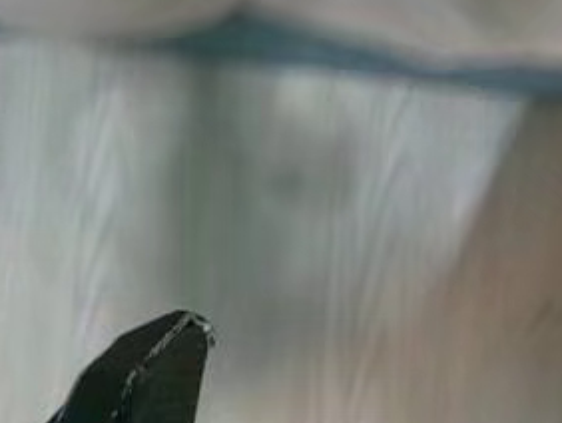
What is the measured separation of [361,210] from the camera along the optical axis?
0.542m

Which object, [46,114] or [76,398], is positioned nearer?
[76,398]

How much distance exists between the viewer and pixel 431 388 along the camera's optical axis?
53.8 centimetres

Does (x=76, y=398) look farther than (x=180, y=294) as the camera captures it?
No

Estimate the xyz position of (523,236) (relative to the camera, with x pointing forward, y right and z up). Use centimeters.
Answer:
(52.3, 15.9, -1.6)

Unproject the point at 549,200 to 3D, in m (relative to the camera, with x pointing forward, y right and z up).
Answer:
(0.518, 0.175, 0.008)

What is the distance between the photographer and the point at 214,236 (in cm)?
56.2

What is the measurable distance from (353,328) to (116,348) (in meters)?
0.462

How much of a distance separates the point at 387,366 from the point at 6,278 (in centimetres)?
27.2

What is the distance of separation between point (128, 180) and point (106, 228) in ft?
0.119

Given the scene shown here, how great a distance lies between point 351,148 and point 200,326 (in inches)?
16.96

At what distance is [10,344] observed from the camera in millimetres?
594

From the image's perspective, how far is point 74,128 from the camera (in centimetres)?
58.7

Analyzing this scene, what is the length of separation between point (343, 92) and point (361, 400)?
206 mm

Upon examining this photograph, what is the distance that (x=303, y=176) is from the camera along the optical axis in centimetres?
54.9

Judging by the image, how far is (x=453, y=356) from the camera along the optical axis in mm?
534

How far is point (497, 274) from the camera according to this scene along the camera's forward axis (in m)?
0.526

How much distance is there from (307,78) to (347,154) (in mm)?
56

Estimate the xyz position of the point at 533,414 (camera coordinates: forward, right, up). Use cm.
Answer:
(51.9, 16.7, -13.4)

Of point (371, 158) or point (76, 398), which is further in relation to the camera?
point (371, 158)

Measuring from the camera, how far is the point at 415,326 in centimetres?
54.0
